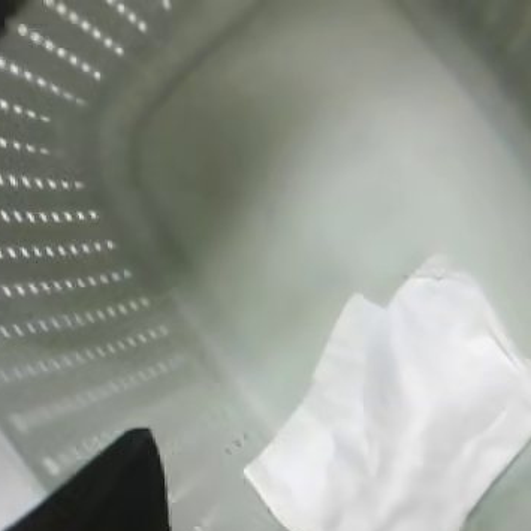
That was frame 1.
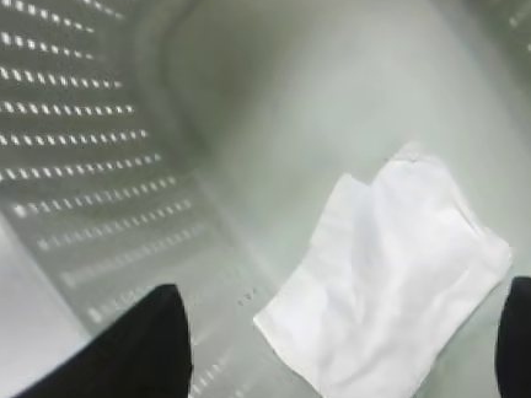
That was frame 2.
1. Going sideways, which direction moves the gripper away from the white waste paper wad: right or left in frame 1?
left
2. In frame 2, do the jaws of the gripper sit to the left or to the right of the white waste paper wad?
left
